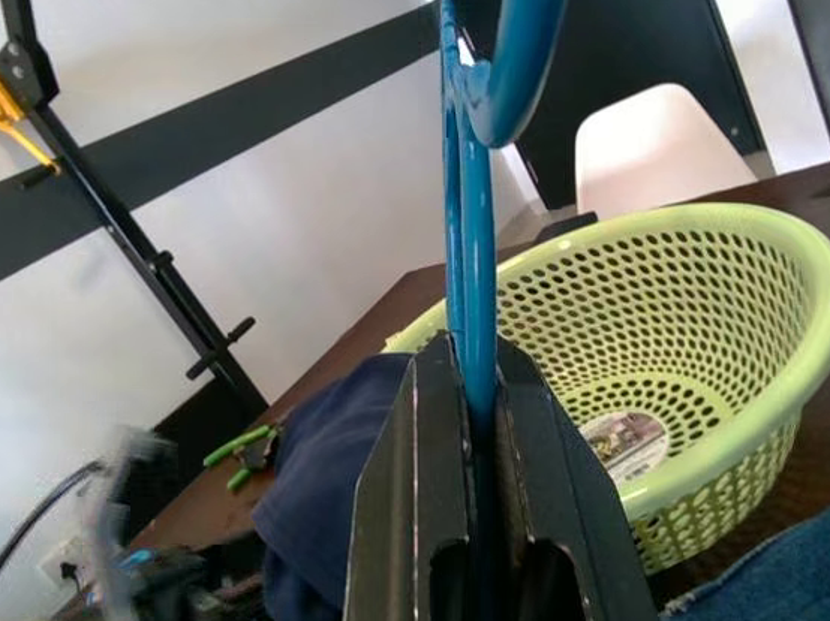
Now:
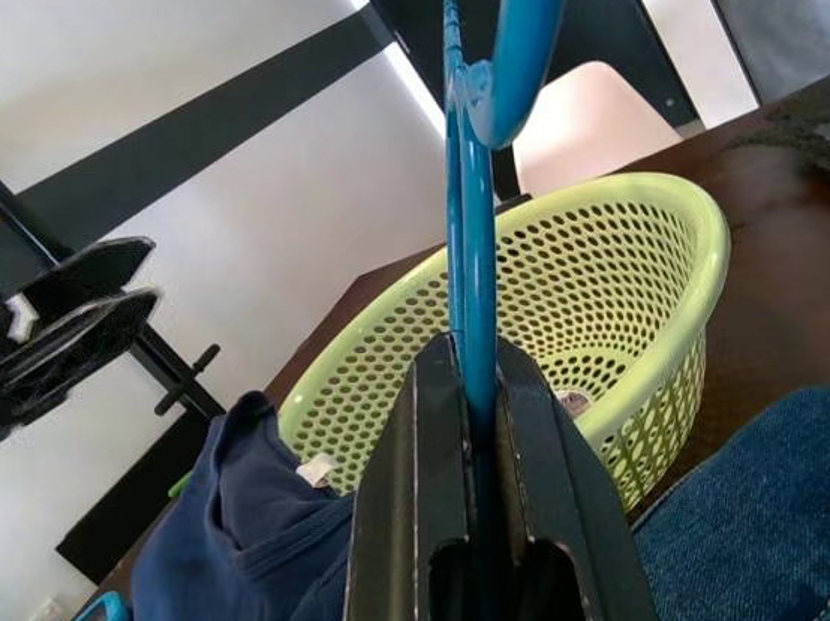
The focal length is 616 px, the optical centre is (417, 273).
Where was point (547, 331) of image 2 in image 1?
[611, 351]
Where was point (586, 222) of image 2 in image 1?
[667, 247]
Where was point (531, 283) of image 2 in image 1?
[599, 302]
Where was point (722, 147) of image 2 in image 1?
[814, 193]
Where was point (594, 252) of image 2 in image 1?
[671, 277]
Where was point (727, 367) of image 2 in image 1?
[808, 422]
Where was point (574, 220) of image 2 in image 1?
[654, 244]
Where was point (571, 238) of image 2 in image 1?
[648, 261]
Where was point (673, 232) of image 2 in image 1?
[767, 276]
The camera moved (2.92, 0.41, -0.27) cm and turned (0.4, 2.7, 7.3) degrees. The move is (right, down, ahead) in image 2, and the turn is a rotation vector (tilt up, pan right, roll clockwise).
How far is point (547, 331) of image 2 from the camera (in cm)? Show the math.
Same point in image 1: (611, 351)
Lens distortion: small
Corrected for the turn = (611, 351) rotated by (-0.4, -2.7, -7.3) degrees = (588, 331)
Shift in x = 588 - 547 = 41 px
Pixels from centre = 588 - 417 = 171 px
Depth = (focal length * move right - pixels from centre * move ahead) / shift = (616 * 2.92 - 171 * (-0.27)) / 41 = (1798.72 - (-46.17)) / 41 = 1844.89 / 41 = 45.0 cm
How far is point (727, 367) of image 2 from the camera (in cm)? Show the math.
Same point in image 1: (808, 422)
Lens distortion: small
Corrected for the turn = (808, 422) rotated by (-0.4, -2.7, -7.3) degrees = (784, 374)
Shift in x = 784 - 727 = 57 px
Pixels from centre = 784 - 417 = 367 px
Depth = (focal length * move right - pixels from centre * move ahead) / shift = (616 * 2.92 - 367 * (-0.27)) / 57 = (1798.72 - (-99.09)) / 57 = 1897.81 / 57 = 33.3 cm
